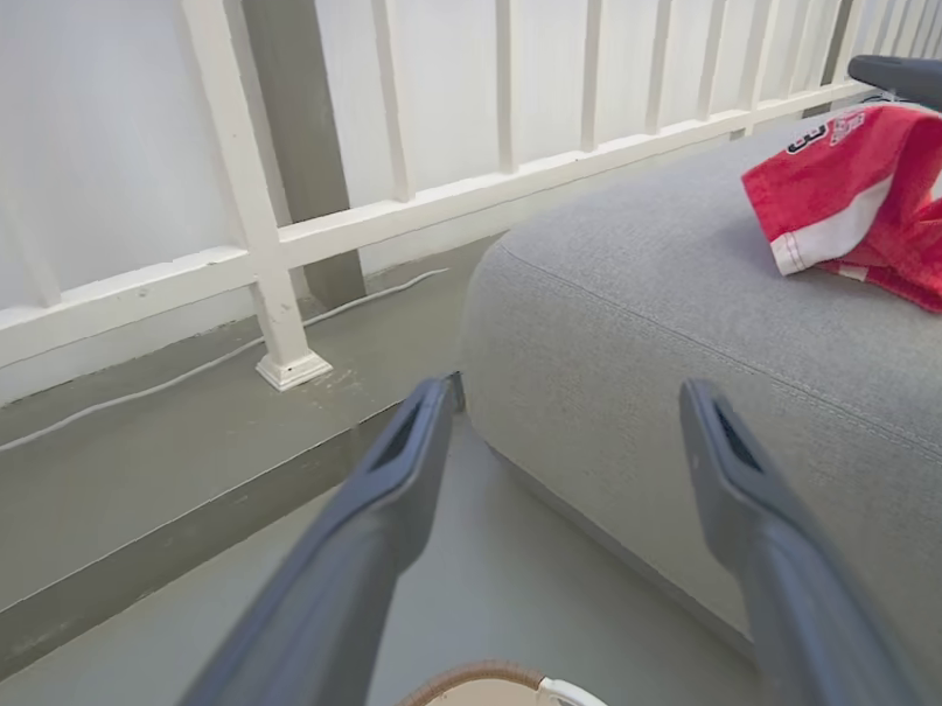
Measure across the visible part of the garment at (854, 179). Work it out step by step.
Real size ≈ 12.2 cm
Edge pixels: (840, 113), (878, 285)
Size in pixels = √((878 − 840)² + (285 − 113)²) = 176 px
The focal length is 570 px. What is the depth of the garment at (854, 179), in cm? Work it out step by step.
Distance from the camera = focal length × real size ÷ size in pixels = 570 × 12.2 ÷ 176 = 39.5 cm
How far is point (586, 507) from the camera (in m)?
0.515
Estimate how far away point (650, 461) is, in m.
0.434
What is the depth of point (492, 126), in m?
1.079
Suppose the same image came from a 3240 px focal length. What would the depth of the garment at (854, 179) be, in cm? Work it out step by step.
Distance from the camera = focal length × real size ÷ size in pixels = 3240 × 12.2 ÷ 176 = 224.6 cm
